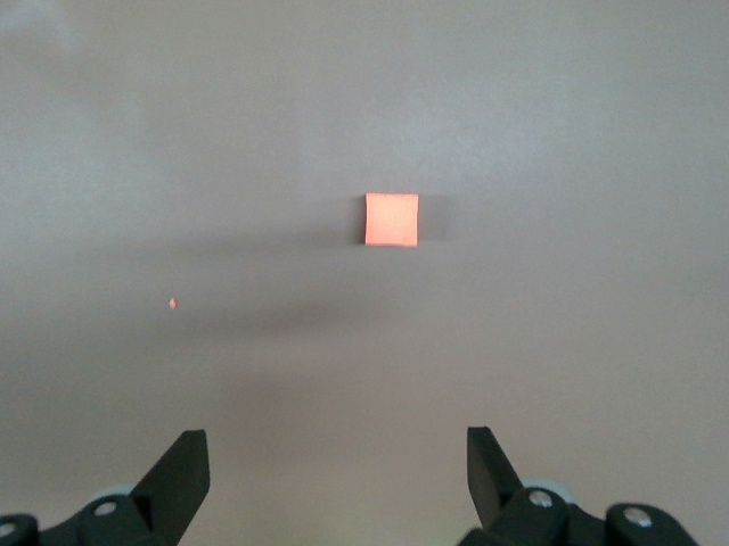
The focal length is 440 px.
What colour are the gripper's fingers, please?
The gripper's fingers are black.

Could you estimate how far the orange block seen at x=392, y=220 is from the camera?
About 0.530 metres.

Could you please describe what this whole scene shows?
A small, square orange block sits on a plain grey surface, with soft shadows on either side of it. A tiny orange speck lies to its left, and parts of a gripper are visible along the bottom edge.

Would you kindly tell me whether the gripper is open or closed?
The gripper is open.

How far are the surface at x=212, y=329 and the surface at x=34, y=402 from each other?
About 0.299 metres.

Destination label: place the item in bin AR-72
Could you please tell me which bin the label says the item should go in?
Bin AR-72

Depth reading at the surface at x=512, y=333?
About 0.600 metres.

